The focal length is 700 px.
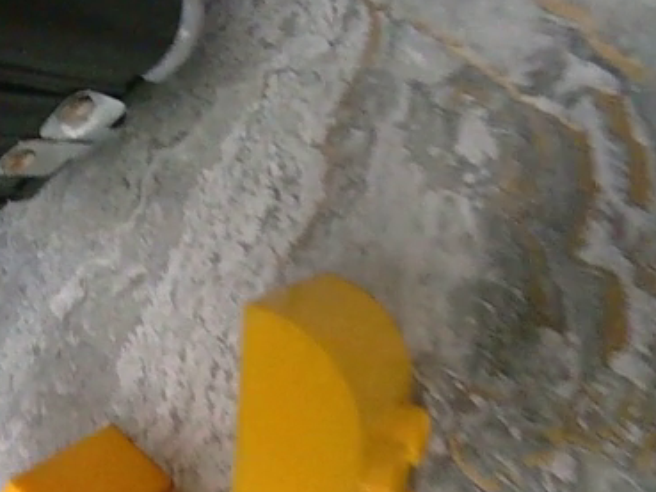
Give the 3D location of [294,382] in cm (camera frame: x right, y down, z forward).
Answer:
(-0.5, 1.9, 9.6)

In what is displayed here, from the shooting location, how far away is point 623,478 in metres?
0.114

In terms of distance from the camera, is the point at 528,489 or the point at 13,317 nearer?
the point at 528,489

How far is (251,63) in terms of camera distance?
0.128 metres

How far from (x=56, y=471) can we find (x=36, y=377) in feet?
0.109

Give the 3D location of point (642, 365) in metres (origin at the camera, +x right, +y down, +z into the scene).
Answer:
(0.049, 0.019, 0.111)

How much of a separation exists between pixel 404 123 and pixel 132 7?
0.048 m

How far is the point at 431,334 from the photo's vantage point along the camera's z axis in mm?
122

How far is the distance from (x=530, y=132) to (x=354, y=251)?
0.035 meters

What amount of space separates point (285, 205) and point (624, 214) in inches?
2.20

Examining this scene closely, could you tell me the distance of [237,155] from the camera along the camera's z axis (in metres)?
0.130

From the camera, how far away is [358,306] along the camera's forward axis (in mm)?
114

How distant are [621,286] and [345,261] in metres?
0.045

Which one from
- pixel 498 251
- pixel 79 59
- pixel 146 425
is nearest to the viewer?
pixel 79 59

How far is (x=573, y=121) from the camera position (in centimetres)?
11.1

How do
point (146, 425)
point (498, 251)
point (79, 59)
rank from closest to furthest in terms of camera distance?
point (79, 59), point (498, 251), point (146, 425)

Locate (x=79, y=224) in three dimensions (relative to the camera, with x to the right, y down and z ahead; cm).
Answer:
(-5.3, -0.5, 14.4)

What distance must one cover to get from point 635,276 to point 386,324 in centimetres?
3.9

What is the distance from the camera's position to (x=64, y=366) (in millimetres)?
150

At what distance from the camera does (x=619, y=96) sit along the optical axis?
0.358ft

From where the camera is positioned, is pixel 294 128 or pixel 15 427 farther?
pixel 15 427

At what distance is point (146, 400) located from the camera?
0.470 ft
